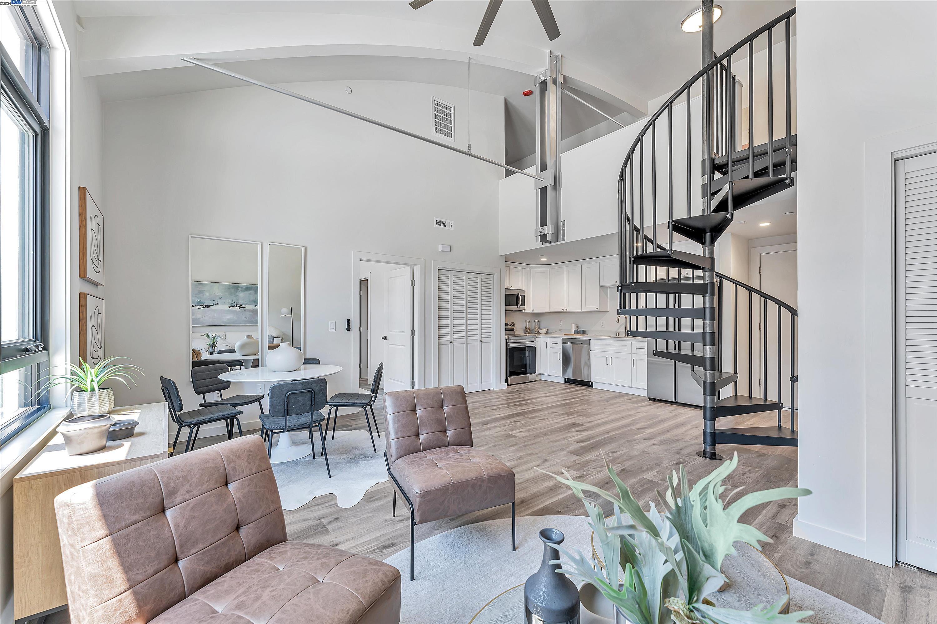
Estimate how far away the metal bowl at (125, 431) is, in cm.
196.1
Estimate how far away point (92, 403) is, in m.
2.041
